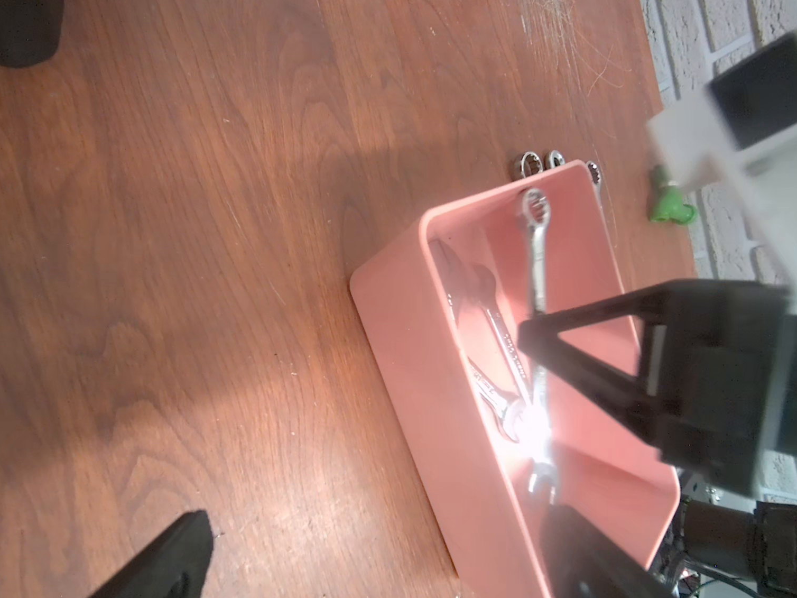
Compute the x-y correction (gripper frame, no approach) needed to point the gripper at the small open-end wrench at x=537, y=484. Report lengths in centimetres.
right by 12.3 cm, down by 15.2 cm
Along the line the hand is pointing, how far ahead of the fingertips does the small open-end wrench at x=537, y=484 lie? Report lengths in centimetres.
approx. 13.1 cm
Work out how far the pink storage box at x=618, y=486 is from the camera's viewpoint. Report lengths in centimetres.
approx. 26.2 cm
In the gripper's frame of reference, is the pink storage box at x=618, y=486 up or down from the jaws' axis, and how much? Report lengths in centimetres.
down by 13.8 cm
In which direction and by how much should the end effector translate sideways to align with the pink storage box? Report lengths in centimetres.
right by 17.5 cm
